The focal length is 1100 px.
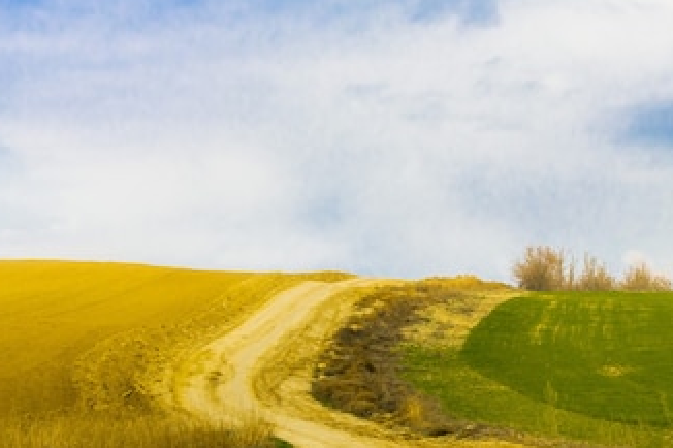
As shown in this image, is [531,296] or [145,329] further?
[531,296]

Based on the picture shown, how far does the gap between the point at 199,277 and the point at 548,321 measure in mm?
17919

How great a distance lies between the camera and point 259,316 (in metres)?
43.4

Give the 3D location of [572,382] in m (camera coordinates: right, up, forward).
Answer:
(7.07, -4.75, 33.01)

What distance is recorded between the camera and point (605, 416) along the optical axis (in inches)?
1113

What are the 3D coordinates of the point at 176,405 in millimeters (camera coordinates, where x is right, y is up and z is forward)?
(-4257, -4839, 29915)

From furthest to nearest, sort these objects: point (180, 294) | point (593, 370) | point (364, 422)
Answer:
point (180, 294)
point (593, 370)
point (364, 422)

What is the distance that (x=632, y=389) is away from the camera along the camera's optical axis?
31.6m

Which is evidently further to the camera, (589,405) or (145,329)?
(145,329)

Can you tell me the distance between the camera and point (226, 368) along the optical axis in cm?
3488

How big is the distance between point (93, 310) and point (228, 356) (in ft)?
35.0

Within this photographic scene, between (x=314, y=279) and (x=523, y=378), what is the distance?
66.4 ft

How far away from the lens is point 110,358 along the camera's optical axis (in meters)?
36.5

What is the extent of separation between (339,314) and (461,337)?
17.0 feet

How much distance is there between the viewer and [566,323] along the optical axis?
44.6m

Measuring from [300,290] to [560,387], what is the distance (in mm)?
18634

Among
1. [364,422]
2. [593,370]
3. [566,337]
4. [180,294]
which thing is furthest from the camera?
[180,294]

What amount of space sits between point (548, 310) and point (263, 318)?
13.0m

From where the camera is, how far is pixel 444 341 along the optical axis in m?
39.5

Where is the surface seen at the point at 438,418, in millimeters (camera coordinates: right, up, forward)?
(2625, -4961, 28454)

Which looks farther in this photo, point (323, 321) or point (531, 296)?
point (531, 296)

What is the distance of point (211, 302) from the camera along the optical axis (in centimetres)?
4668

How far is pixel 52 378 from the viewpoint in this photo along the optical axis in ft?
113
